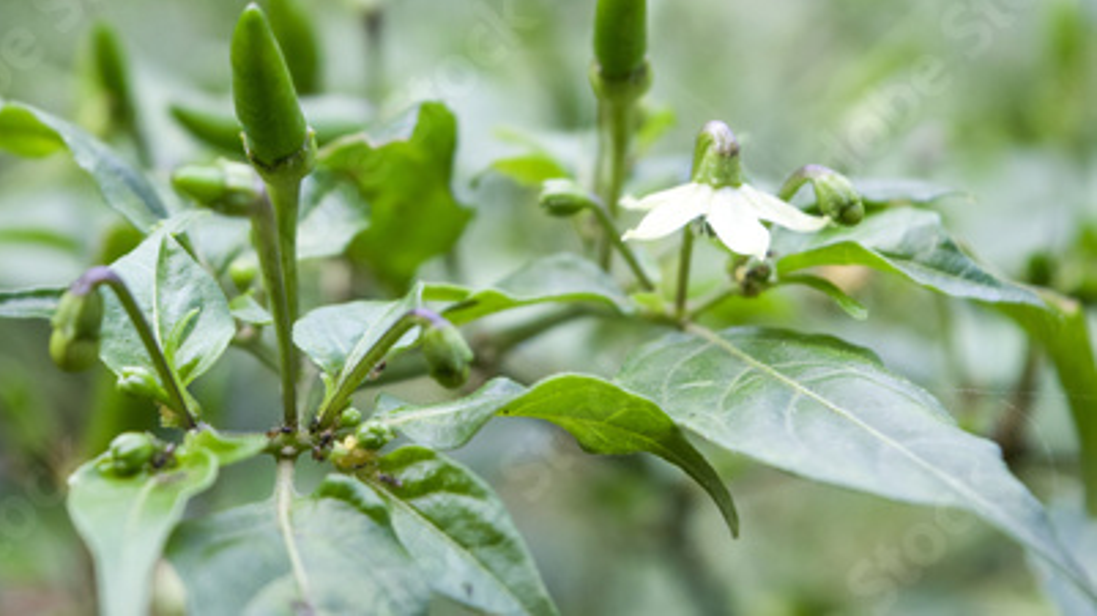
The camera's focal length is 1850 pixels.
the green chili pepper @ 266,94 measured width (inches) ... 0.2
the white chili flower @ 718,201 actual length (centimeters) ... 1.9
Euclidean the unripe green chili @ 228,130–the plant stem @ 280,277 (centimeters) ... 4.9
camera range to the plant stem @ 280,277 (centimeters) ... 17.5
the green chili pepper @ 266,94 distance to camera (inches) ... 6.7
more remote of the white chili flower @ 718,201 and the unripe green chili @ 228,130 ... unripe green chili
